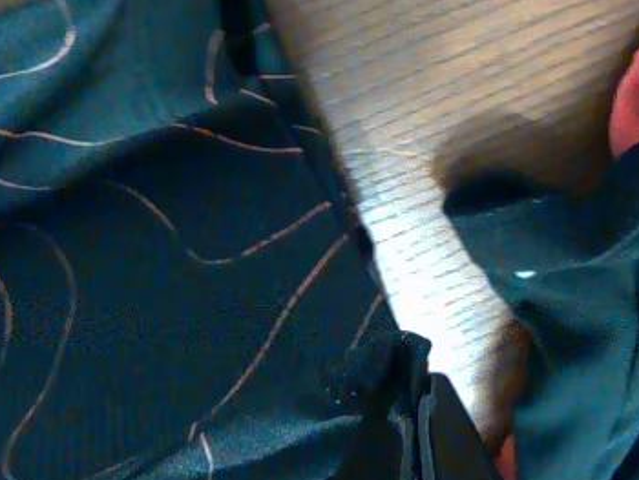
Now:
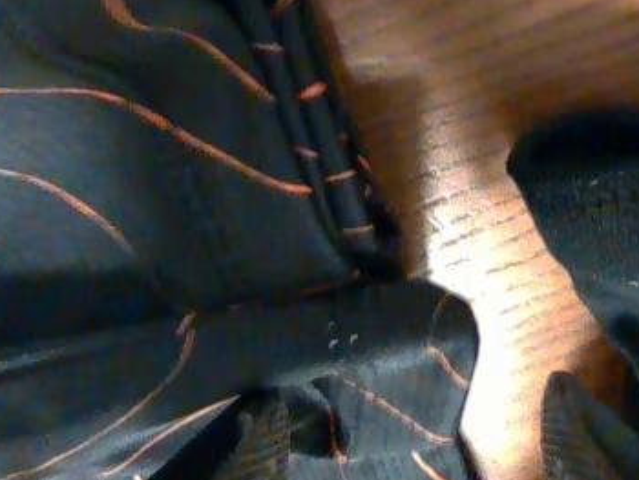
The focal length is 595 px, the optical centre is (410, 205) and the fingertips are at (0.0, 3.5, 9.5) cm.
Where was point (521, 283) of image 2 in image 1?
[457, 284]
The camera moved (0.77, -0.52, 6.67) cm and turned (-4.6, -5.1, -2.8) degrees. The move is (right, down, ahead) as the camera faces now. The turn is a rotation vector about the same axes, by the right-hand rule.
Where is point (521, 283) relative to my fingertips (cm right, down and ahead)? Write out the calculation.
Match in image 1: (457, 284)
Lens distortion: small
Without the rotation = (457, 284) rotated by (4.6, 5.1, 2.8) degrees = (507, 240)
Disparity in y = 240 − 283 = -43 px
Pixels from centre = 240 − 205 = 35 px
Depth = (focal length × move down − pixels from centre × move ahead) ÷ disparity = (595 × (-0.52) − 35 × 6.67) ÷ (-43) = (-309.4 − 233.45) ÷ (-43) = -542.85 ÷ (-43) = 12.6 cm
Right of the camera = (x − centre x) × depth ÷ focal length = (521 − 410) × 12.6 ÷ 595 = 2.4 cm
Down from the camera = (y − centre y) × depth ÷ focal length = (283 − 205) × 12.6 ÷ 595 = 1.7 cm
From the fingertips = (right, down, depth) − fingertips = (2.4, 1.7, 12.6) − (0.0, 3.5, 9.5) = (2.4, -1.8, 3.1) cm
Between the fingers? no
